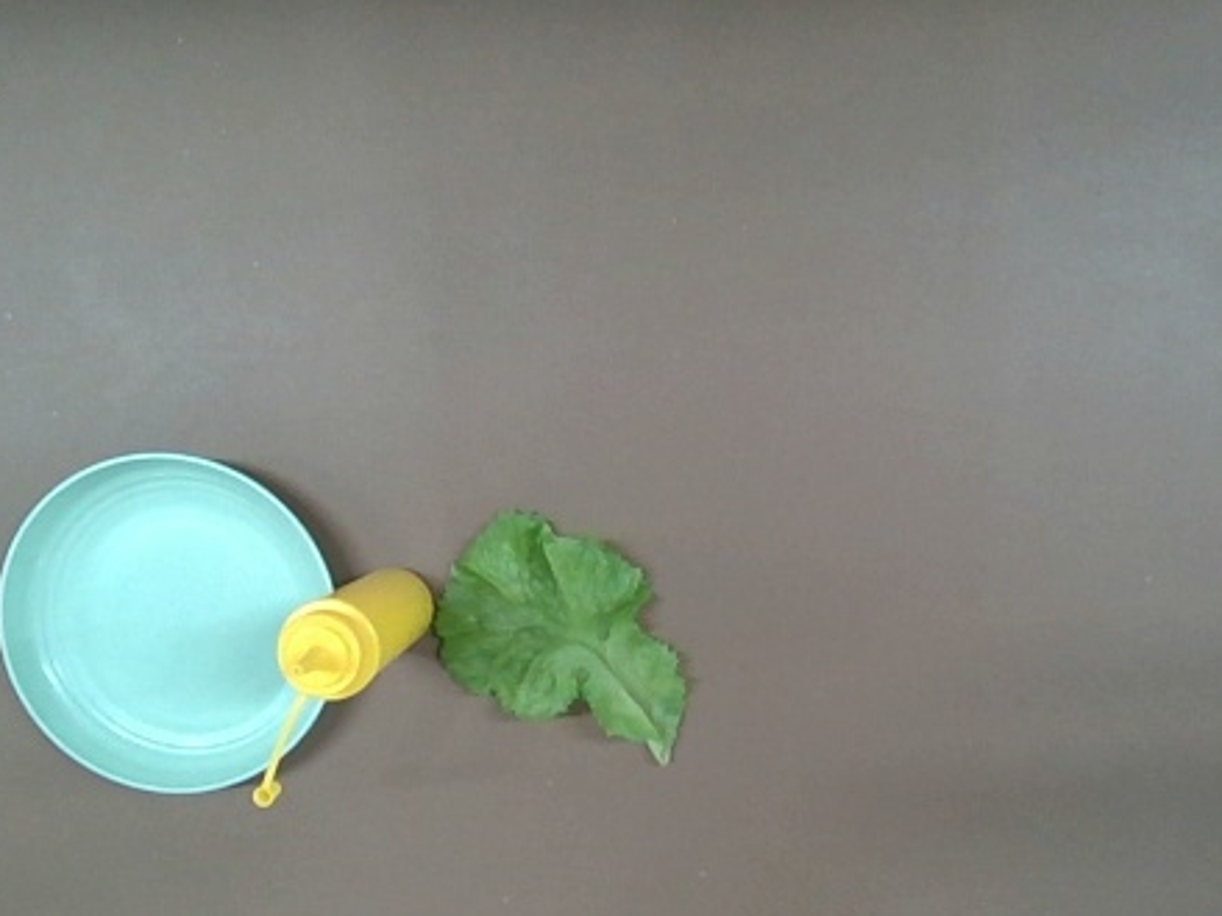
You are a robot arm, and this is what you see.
Prompt: Suppose the yellow squeeze bottle at (338, 641) and the leaf at (535, 625) switched positions. On which side of the leaf at (535, 625) would the yellow squeeze bottle at (338, 641) then be, left or right?
Response: Right

Prompt: If I put my fingers on the right side of the leaf at (535, 625), from the camera's view, are they between the leaf at (535, 625) and the yellow squeeze bottle at (338, 641)?
Response: No

Prompt: Would you be wrong to say the mint-green plate at (151, 577) is in neither the centre nor the left of the picture?
Response: Yes

